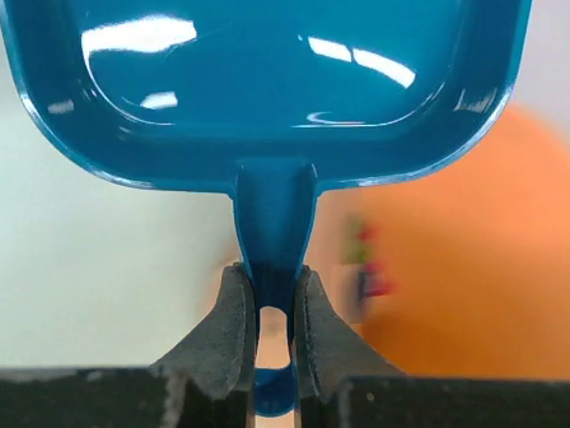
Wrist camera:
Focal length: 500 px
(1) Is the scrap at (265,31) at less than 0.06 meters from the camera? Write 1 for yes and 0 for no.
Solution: 0
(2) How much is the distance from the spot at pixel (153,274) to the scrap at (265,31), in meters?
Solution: 0.325
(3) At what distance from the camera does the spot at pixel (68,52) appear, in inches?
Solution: 4.9
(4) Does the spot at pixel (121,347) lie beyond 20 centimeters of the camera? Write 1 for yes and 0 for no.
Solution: 1
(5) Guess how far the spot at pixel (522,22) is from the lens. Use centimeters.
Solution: 11.2
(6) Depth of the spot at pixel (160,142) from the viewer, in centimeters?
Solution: 13.3
